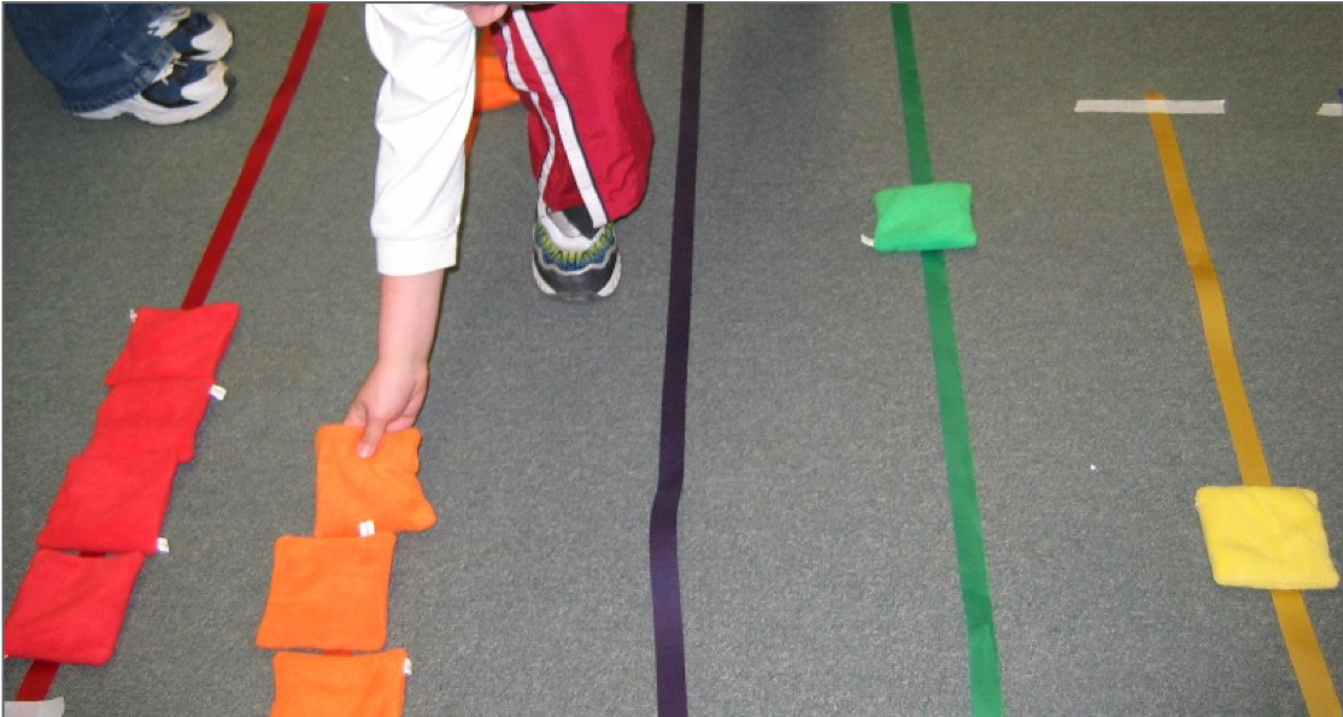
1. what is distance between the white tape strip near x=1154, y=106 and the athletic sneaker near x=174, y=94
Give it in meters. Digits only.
1.30
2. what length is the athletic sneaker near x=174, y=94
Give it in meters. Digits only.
0.22
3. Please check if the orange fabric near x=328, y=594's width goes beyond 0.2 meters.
No.
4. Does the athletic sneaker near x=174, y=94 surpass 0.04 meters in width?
Yes.
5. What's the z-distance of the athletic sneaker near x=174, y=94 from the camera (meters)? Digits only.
1.67
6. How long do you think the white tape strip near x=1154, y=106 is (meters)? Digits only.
0.19
